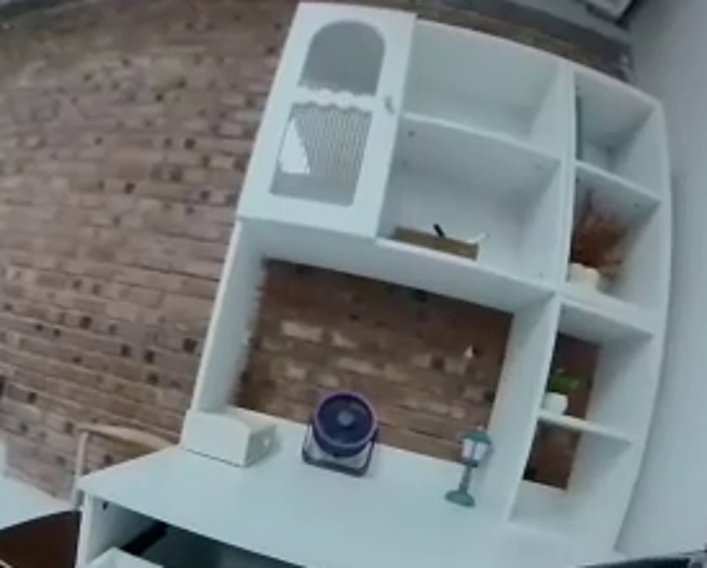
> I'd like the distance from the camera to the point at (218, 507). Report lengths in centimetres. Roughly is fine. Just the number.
43
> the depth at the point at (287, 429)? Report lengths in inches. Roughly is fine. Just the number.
38
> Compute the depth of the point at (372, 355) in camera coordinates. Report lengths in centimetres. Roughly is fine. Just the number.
109
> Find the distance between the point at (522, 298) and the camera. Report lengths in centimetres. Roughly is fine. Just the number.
93
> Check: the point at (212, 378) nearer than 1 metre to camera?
yep
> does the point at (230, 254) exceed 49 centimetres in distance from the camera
yep
